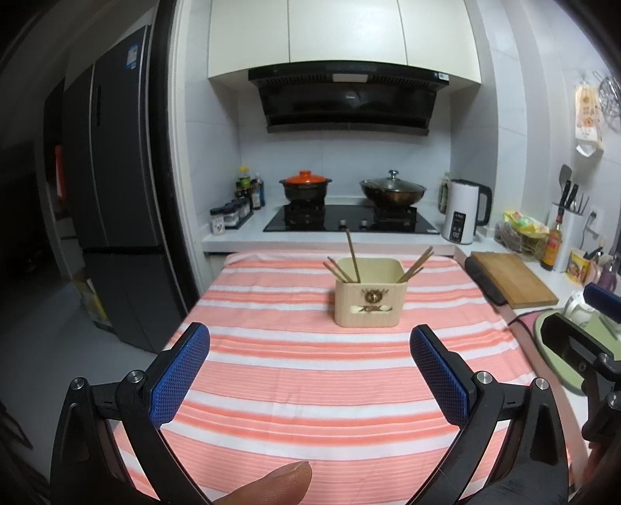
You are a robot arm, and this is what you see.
For the log: distance between the fridge at 116,217 and the cream utensil holder at 369,299? In cm, please. Tell me briefly. -> Straight line: 114.7 centimeters.
is the camera less than 70 centimeters away from the surface at 448,112
(yes/no) -> No
Does the cream utensil holder at 369,299 or the fridge at 116,217 sit farther from the camera? Tell me briefly. -> It would be the fridge.
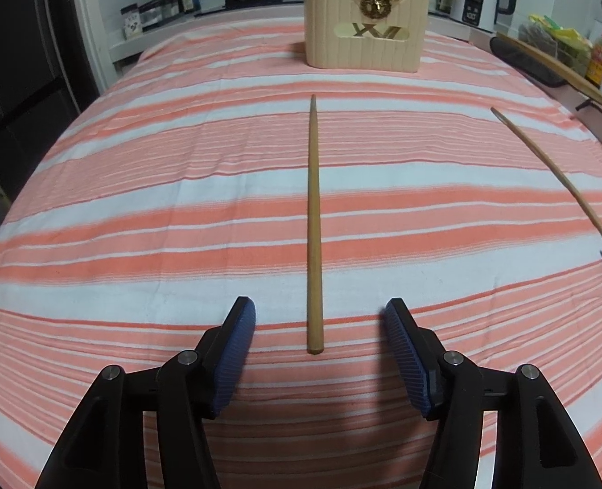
For the log: distance between the surface at 384,122 and the cream utensil holder at 363,26? In cm, please. Tell me briefly. -> Straight line: 16.5 centimeters.
is the camera less than 50 centimeters away from the cream utensil holder at 363,26
(yes/no) -> Yes
Does the surface at 384,122 or the surface at 191,324 sit farther from the camera? Tell me briefly. -> It would be the surface at 384,122.
